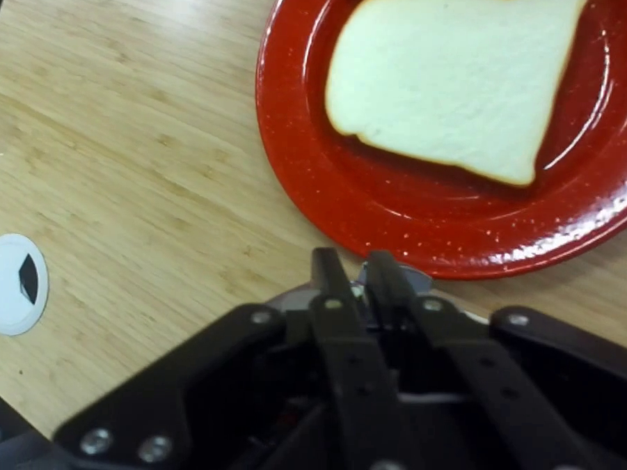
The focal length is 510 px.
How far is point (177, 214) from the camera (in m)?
0.40
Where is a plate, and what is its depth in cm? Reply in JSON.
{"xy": [467, 227], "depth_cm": 30.4}
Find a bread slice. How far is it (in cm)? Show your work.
Pixel: (449, 61)
Edge pixels: (341, 32), (556, 91)
Apparent span = √((556 − 341)² + (91 − 32)²) = 223 px
Actual span ≈ 13.3 cm
Distance = focal length × actual span ÷ apparent span = 510 × 13.3 ÷ 223 = 30.4 cm
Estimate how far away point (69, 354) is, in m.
0.44
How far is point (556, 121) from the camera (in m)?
0.30
